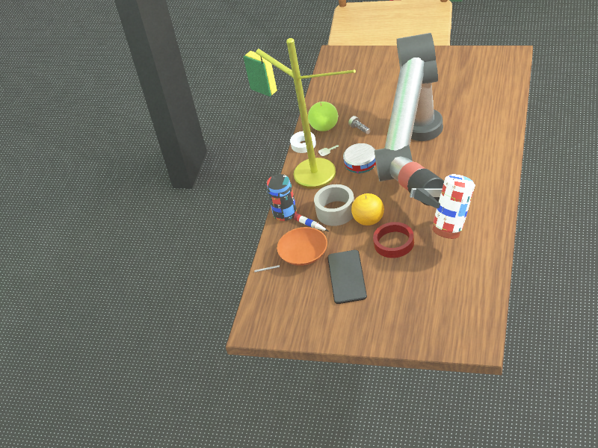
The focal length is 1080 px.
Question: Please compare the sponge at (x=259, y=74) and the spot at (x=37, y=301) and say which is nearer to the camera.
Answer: the sponge at (x=259, y=74)

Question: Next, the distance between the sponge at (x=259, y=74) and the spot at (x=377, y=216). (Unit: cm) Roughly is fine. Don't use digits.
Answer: forty-five centimetres

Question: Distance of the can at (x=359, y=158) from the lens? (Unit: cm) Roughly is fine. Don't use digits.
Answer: two hundred seventy-four centimetres

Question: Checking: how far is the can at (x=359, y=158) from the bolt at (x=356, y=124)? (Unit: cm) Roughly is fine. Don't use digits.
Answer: sixteen centimetres

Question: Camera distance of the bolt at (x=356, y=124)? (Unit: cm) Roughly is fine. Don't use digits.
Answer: two hundred eighty-seven centimetres

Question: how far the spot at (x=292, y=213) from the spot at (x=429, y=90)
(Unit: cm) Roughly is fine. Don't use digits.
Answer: forty-seven centimetres

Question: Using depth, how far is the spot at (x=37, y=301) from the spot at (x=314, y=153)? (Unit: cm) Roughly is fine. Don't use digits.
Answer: one hundred fifty-six centimetres

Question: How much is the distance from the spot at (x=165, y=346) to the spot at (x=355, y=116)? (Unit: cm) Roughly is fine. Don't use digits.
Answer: one hundred eighteen centimetres

